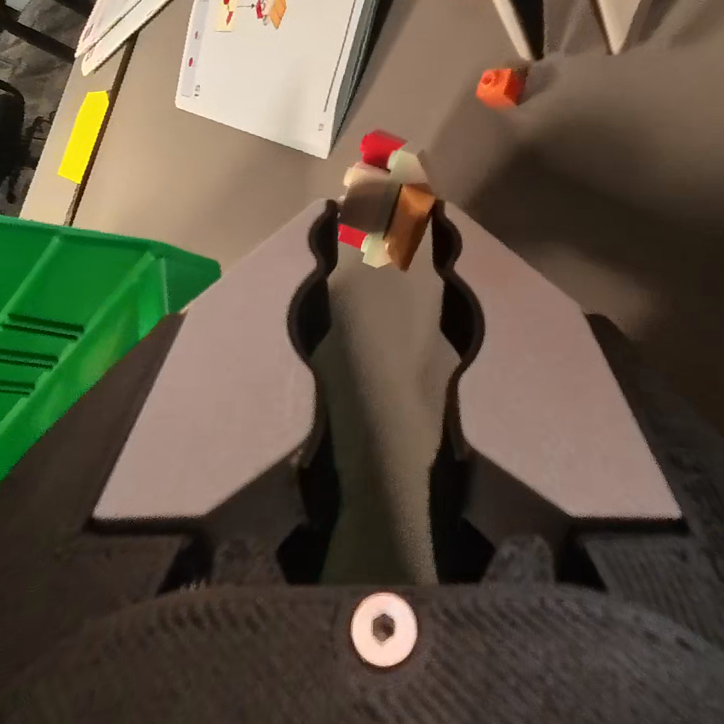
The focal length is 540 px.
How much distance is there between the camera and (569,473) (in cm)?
7.1

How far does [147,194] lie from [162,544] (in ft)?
1.01

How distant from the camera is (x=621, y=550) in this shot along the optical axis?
0.211 ft

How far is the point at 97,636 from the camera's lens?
0.06 metres

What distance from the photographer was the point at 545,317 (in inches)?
3.65

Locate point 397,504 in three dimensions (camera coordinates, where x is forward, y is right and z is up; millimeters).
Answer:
(163, 10, -38)

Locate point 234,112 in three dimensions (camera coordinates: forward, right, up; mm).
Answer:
(261, -66, 129)

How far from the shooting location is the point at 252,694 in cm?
5.3

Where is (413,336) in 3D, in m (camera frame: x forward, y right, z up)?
(0.165, 0.016, 0.009)

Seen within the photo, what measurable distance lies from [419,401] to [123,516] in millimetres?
103

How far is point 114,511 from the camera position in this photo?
0.229ft

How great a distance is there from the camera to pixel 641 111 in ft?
0.40

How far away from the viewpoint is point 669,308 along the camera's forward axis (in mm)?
115

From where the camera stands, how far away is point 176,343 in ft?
0.30
